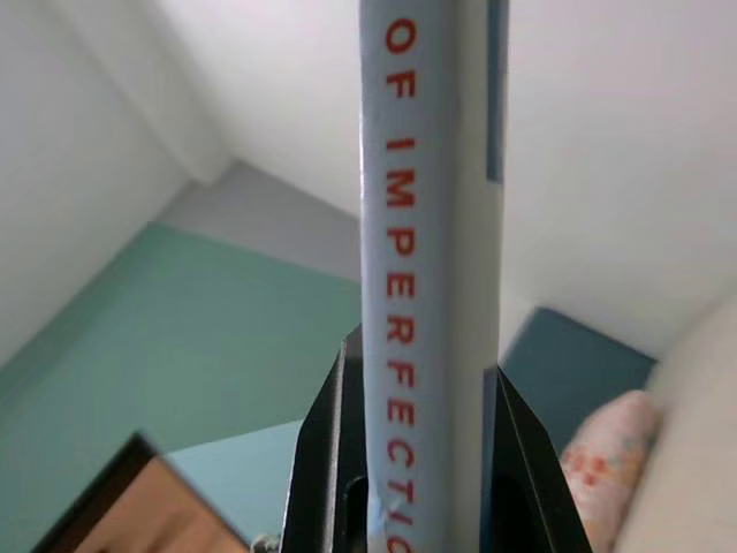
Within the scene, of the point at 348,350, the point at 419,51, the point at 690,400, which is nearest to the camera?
the point at 419,51

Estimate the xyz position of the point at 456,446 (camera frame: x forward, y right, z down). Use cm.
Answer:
(6.1, 1.2, 2.3)

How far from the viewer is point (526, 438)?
0.072 metres

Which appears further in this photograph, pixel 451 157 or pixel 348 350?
pixel 348 350

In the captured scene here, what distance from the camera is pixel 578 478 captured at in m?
0.838

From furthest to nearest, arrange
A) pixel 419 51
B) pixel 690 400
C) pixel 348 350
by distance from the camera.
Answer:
pixel 690 400, pixel 348 350, pixel 419 51

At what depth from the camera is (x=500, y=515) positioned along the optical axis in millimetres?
68

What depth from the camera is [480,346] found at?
62 millimetres

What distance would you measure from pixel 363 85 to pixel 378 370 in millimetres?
38

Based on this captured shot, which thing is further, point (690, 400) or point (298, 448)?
point (690, 400)

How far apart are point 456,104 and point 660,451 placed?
1.010 meters

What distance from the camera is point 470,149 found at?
0.189 feet

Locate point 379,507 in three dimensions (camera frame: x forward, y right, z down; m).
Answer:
(0.063, 0.002, 0.032)

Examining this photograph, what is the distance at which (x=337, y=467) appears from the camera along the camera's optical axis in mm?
68

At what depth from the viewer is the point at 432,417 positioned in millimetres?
60

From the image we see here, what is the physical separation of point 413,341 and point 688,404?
0.994 m

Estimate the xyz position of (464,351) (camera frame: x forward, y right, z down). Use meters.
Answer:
(0.060, 0.013, 0.011)

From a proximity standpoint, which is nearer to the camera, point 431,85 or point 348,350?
point 431,85

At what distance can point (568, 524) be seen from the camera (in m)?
0.063

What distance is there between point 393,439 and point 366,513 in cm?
1.3

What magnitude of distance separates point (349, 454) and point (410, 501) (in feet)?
0.039

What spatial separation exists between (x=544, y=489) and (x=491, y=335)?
2.4 centimetres

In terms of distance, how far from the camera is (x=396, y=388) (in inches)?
2.43
